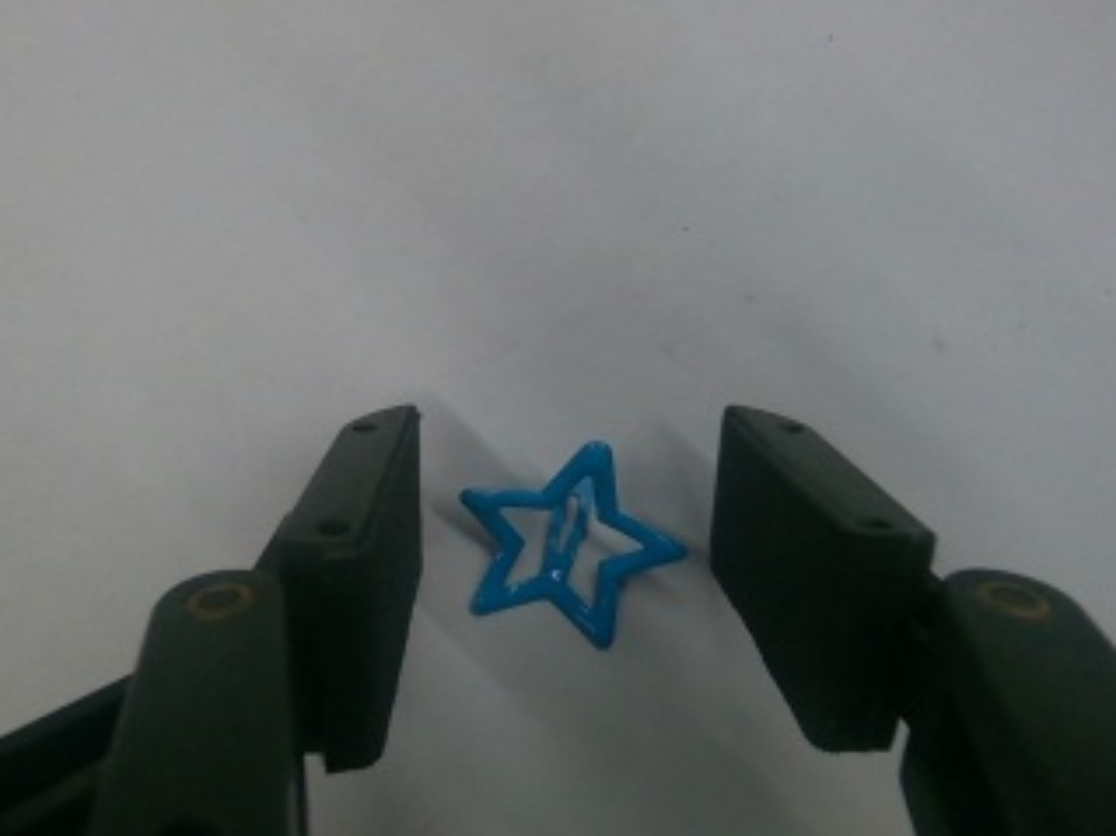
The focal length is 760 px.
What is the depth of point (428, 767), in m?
0.11
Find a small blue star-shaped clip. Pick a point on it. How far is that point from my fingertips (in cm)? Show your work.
Where the fingertips would meet: pixel (549, 460), depth ≈ 11.2 cm
Small blue star-shaped clip: pixel (578, 494), depth ≈ 11.5 cm
Forward = object depth - fingertip depth = 11.5 - 11.2 = 0.3 cm
Right of the fingertips ≈ 0.5 cm
Down from the fingertips ≈ 0.5 cm
Total distance = √(forward² + right² + down²) = √(0.3² + 0.5² + 0.5²) = 0.8 cm
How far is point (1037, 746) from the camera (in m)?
0.05
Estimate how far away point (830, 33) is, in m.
0.12
